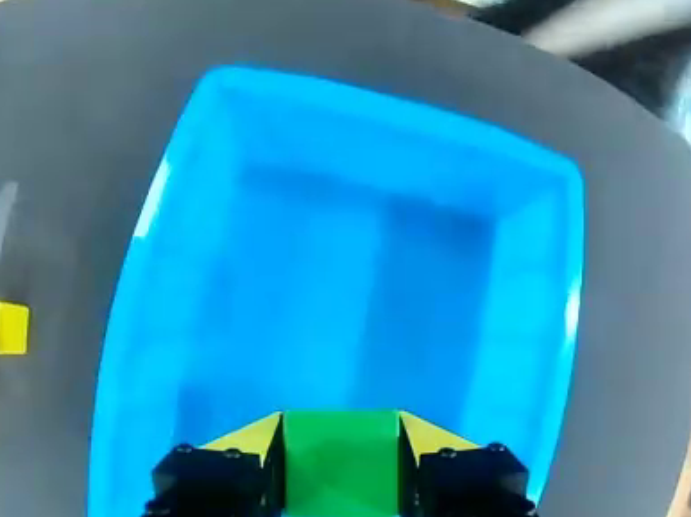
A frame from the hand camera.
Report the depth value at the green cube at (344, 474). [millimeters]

about 93 millimeters

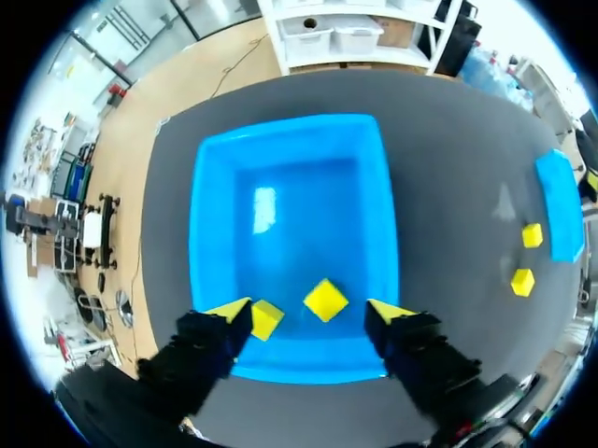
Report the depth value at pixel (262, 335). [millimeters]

about 157 millimeters

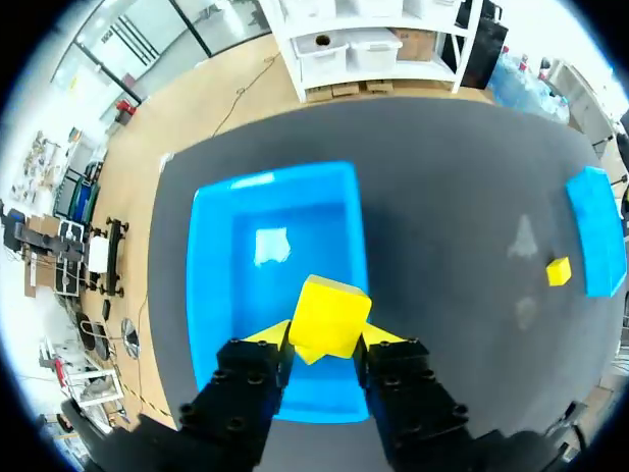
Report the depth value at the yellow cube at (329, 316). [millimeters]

about 95 millimeters

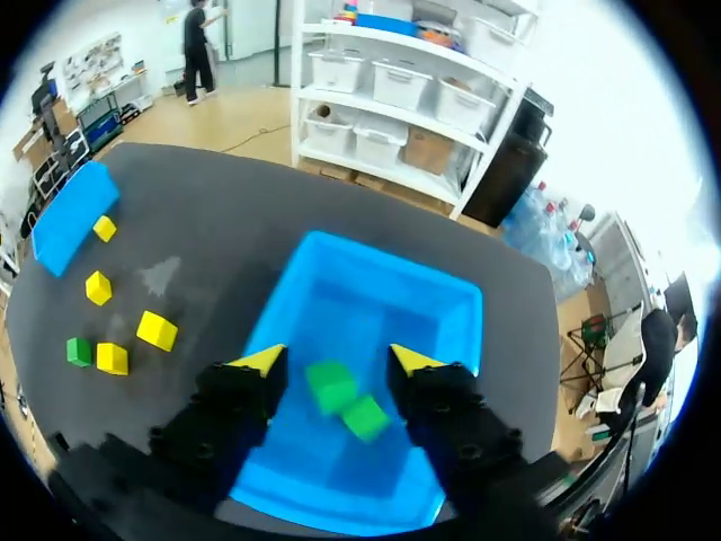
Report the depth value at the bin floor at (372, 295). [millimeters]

about 250 millimeters

